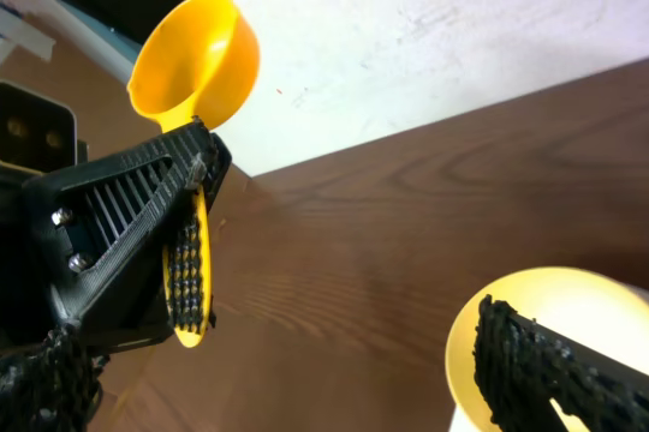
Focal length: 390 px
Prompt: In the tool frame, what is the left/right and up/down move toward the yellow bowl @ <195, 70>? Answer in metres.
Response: Left 0.037 metres, up 0.056 metres

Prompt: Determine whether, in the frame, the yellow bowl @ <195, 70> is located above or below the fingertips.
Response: Above

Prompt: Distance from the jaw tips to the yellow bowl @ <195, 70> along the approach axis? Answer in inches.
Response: About 5.3 inches

